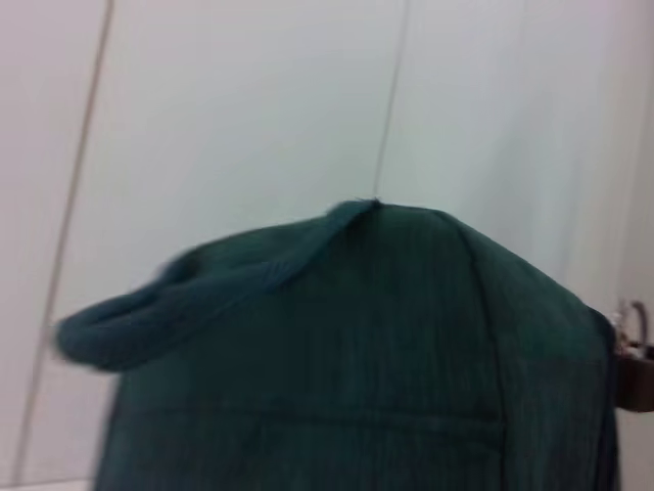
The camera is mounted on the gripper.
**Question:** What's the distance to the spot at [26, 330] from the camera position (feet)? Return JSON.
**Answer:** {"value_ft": 1.5}

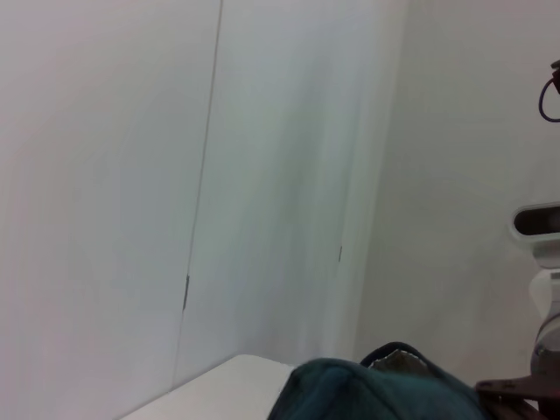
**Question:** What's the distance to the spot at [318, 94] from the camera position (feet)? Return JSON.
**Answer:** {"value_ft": 3.3}

